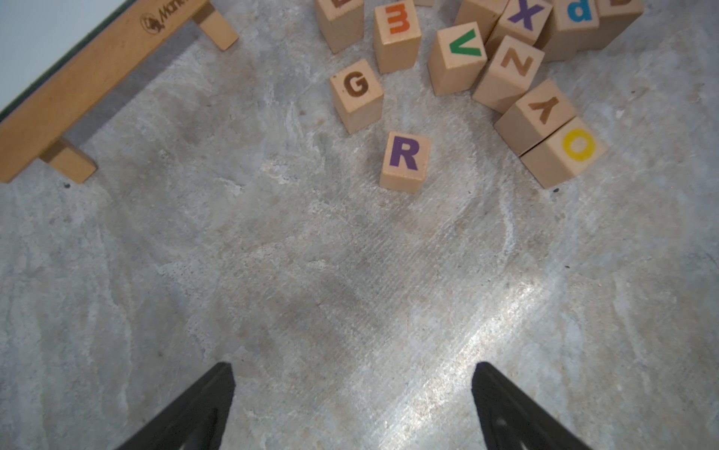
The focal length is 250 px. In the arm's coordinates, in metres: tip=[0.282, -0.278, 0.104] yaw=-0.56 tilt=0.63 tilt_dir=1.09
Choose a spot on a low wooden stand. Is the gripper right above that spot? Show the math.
Low wooden stand: pixel (77, 89)
Where the gripper would land: (362, 321)
Offset right in the picture ≈ -0.175 m
Offset up in the picture ≈ 0.140 m
Picture right, in the arm's axes = (cos(yaw), sin(yaw)) = (cos(-0.56), sin(-0.56)) = (0.847, -0.531)
Picture up, in the arm's axes = (-sin(yaw), cos(yaw)) = (0.531, 0.847)
Move = offset right · picture right + offset up · picture up = -0.175 · (0.847, -0.531) + 0.140 · (0.531, 0.847) = (-0.074, 0.212) m
New position = tip + move = (0.282, -0.278) + (-0.074, 0.212) = (0.208, -0.066) m
Length of the move = √((-0.074)² + 0.212²) = 0.225 m
Lined up (within 0.02 m)? 0.225 ≥ 0.02, so no
